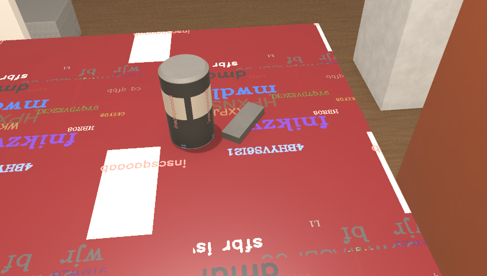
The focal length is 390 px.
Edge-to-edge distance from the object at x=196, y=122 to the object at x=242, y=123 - 1.1 cm
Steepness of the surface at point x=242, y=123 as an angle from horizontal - 0 deg
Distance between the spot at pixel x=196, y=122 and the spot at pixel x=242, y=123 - 8.5 cm
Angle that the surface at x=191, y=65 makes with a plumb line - 90 deg
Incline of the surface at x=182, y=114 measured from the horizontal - 90 deg
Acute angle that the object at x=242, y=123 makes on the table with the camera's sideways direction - 61 deg
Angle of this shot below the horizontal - 43 deg
